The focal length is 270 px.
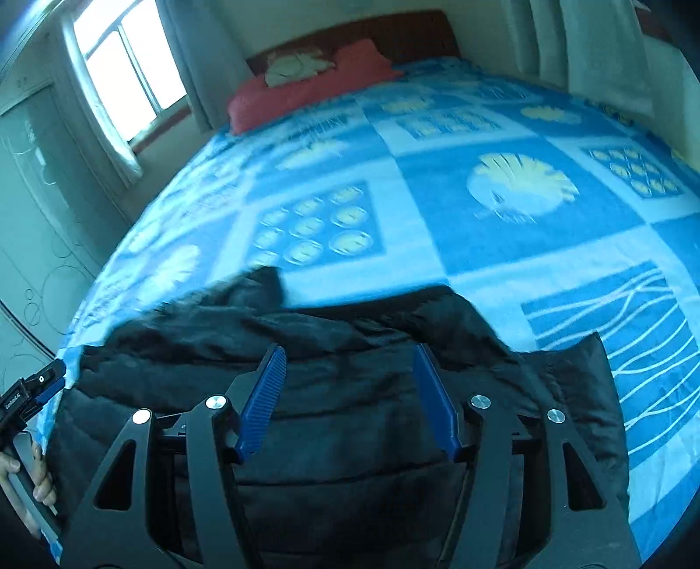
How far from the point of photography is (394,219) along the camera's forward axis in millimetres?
263

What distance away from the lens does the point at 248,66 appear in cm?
106.2

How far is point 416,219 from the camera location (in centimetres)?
25.2

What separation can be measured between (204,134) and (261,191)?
1464 millimetres

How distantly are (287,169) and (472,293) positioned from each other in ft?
1.297

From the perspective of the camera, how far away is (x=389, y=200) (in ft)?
0.941

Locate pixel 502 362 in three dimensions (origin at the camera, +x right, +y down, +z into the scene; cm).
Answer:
(8.3, 4.3, 12.5)

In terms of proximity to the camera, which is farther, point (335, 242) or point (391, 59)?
point (391, 59)

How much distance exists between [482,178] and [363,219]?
146mm

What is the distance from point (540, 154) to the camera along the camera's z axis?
10.40 inches

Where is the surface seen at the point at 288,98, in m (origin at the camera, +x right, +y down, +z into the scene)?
(-0.262, -0.788, 0.933)

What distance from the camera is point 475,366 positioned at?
0.132m

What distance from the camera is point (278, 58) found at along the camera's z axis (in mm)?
921

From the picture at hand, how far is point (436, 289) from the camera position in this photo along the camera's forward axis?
177 millimetres

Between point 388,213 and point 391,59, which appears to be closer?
point 388,213

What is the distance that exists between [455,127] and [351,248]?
0.314 m

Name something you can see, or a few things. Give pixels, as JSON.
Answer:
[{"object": "wardrobe", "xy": [40, 210]}, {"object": "window", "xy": [127, 66]}]

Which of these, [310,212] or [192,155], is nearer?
[310,212]
